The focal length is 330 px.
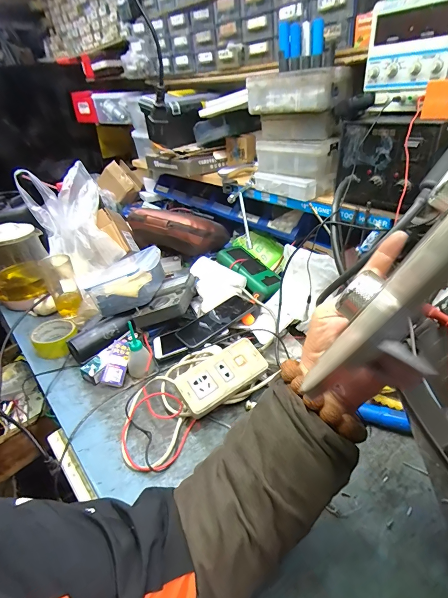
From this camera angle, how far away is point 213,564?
0.279 metres

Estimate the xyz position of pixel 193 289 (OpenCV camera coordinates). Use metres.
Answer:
(-0.072, -0.023, 0.770)

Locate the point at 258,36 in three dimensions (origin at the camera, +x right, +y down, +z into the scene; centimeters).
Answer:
(7.8, -58.9, 73.0)

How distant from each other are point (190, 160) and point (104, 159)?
1082 millimetres

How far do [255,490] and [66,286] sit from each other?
811 mm

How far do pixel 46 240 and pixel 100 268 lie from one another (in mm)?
150

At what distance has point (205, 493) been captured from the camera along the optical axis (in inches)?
12.18

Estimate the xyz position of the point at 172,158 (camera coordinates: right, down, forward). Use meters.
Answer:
(-0.145, -0.397, 0.921)

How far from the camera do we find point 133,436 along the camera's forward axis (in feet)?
1.688

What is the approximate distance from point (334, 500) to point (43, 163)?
2022 mm

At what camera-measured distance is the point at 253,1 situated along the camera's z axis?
0.694 meters

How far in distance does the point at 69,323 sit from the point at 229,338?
14.25 inches

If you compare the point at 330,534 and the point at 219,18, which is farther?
the point at 219,18

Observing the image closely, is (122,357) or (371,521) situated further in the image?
(122,357)

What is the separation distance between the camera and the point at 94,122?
1.289m

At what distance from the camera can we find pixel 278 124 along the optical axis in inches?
25.92

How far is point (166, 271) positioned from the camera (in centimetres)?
95.7

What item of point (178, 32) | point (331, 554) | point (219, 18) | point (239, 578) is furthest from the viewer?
point (178, 32)

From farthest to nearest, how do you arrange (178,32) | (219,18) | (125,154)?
(125,154), (178,32), (219,18)

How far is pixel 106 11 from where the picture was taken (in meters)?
1.098

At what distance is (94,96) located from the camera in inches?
44.69

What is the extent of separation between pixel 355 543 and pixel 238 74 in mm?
972

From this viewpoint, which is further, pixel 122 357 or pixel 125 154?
pixel 125 154
